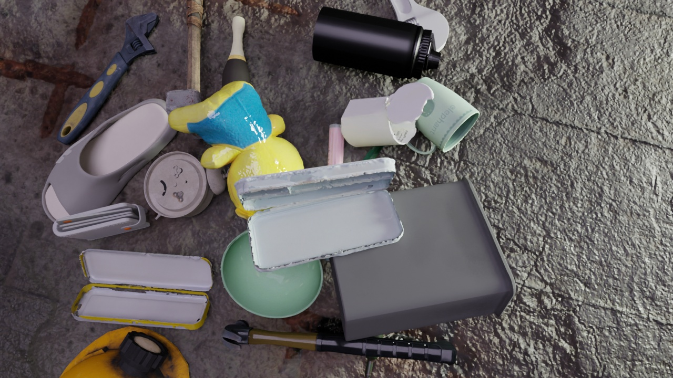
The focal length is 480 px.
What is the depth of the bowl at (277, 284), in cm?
72.5
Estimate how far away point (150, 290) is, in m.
0.723
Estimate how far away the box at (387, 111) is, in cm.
72.2
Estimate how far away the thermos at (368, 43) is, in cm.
77.6
